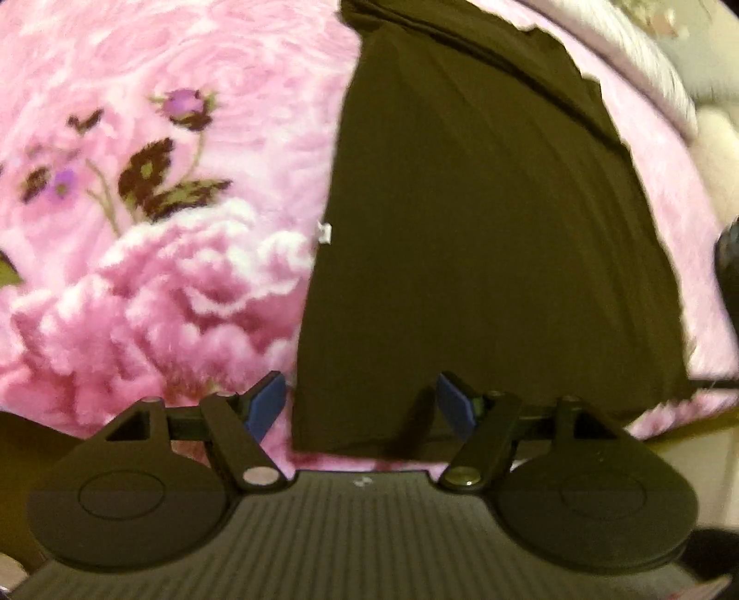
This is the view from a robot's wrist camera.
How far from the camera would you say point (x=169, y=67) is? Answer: That's 180mm.
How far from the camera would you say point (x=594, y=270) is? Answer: That's 269mm.
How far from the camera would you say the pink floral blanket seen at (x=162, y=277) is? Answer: That's 144mm.
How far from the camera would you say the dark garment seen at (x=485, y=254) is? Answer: That's 225mm.
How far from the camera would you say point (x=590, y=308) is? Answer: That's 253mm.
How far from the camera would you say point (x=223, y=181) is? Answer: That's 169mm.
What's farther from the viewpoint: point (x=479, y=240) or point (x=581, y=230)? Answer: Point (x=581, y=230) is further away.
